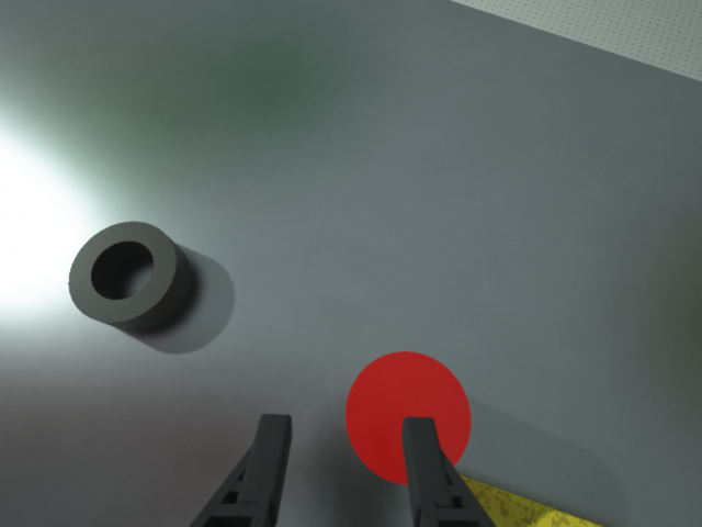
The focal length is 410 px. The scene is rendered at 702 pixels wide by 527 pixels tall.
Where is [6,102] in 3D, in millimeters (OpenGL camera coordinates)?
(-231, 108, -275)

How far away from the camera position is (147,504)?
0.188m

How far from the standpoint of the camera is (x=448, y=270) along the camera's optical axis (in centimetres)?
22.4

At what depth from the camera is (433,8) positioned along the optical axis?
0.294 metres

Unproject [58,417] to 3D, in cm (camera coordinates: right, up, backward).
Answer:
(-14.4, -7.6, -20.3)

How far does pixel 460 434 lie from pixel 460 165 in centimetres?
15.8

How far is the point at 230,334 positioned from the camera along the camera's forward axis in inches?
8.46

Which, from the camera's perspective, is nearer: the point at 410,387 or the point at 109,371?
the point at 410,387

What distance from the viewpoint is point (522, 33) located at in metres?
0.283

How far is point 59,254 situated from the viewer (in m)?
0.234

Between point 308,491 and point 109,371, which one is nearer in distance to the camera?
point 308,491

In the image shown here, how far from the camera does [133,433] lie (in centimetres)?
19.9

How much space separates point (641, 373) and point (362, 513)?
0.150m

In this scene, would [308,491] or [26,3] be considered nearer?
[308,491]

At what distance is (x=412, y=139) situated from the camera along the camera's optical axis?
0.835 feet

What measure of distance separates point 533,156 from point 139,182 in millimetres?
239

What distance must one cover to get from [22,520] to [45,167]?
0.636ft
